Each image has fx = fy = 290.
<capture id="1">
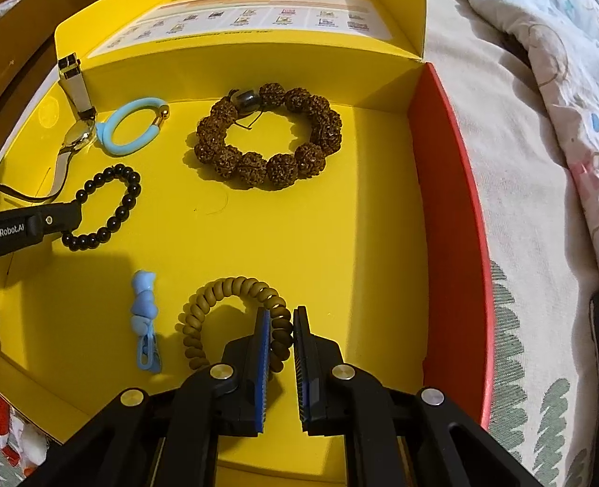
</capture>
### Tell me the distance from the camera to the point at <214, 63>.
The depth of the point at <214, 63> is 0.182 m.

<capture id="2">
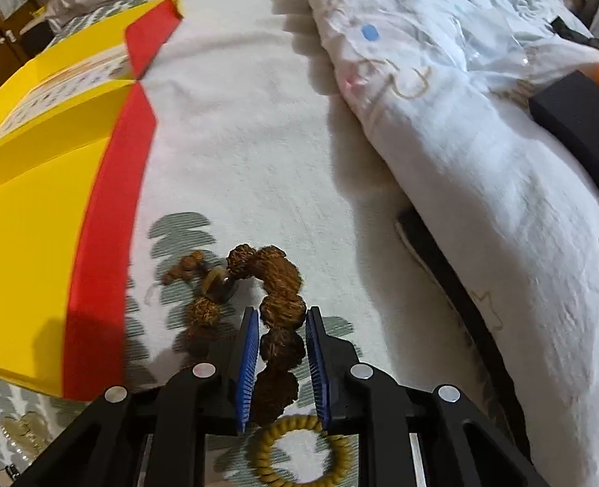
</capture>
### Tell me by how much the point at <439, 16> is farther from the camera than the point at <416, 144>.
The front-to-back separation from the point at <416, 144> back to the point at <439, 16> is 0.046 m.

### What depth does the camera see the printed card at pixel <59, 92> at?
The printed card at pixel <59, 92> is at a depth of 0.234 m.

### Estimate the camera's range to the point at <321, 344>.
From the viewpoint of this photo, the point at <321, 344> is 0.093 m away.

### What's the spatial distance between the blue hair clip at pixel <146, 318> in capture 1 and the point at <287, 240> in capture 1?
A string stretched from the blue hair clip at pixel <146, 318> in capture 1 to the point at <287, 240> in capture 1 would measure 0.086 m.

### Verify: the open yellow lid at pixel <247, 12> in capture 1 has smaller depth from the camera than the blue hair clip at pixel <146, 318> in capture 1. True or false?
false

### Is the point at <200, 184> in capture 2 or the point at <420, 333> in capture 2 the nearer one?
Comparing the point at <200, 184> in capture 2 and the point at <420, 333> in capture 2, the smaller distance from the camera belongs to the point at <420, 333> in capture 2.

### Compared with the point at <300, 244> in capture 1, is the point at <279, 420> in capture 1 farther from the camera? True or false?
false

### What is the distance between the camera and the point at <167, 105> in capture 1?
The camera sees the point at <167, 105> in capture 1 at a depth of 0.203 m.

